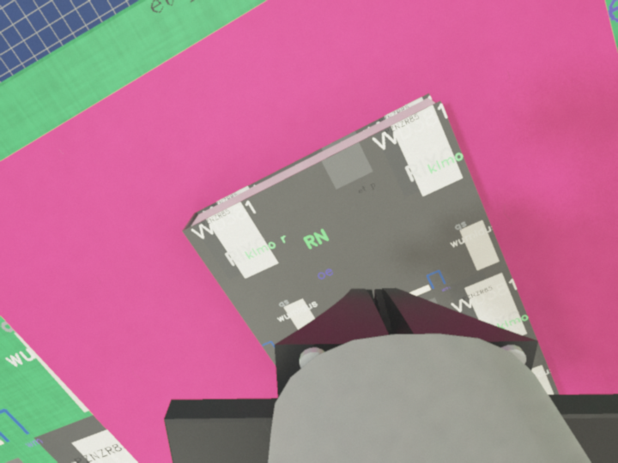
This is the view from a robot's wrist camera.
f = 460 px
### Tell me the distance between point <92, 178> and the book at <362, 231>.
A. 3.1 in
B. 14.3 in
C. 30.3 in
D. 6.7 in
D

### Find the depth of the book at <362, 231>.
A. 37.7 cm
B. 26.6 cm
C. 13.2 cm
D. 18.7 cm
B

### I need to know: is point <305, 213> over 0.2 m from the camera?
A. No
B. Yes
B

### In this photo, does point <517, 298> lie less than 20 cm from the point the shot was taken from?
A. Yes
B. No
B

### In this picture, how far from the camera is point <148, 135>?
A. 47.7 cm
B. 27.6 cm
B

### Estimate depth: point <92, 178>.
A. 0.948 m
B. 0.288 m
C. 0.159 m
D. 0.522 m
B

